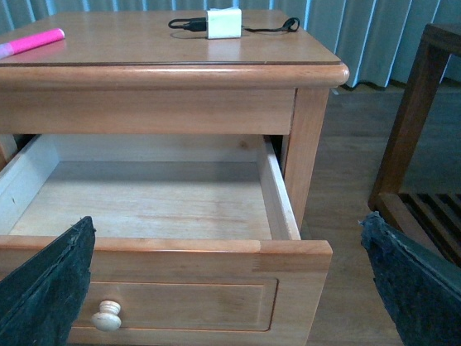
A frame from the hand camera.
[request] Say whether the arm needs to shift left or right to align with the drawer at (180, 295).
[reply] Left, I think.
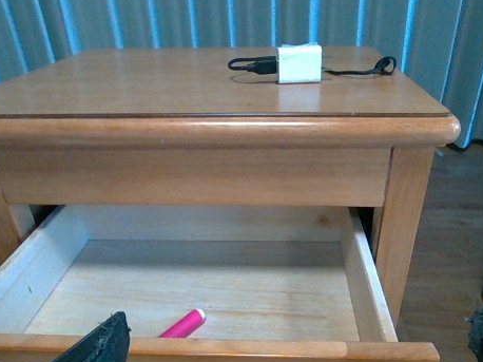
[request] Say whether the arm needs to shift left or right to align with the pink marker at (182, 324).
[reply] Left, I think.
